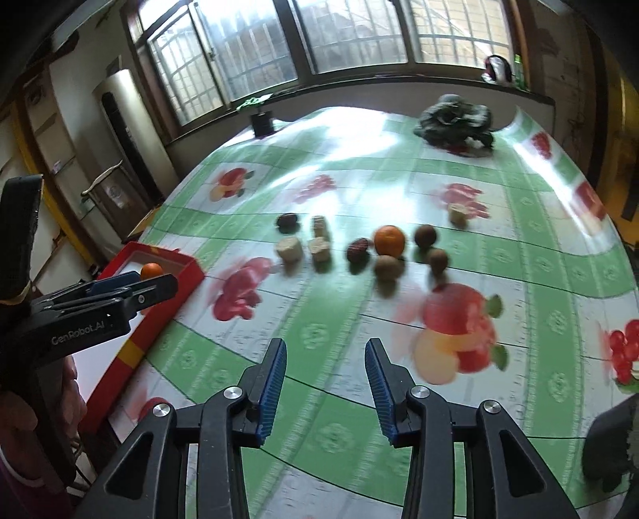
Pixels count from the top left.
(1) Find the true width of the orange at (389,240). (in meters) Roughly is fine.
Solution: 0.03 m
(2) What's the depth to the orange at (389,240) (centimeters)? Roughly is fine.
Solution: 21 cm
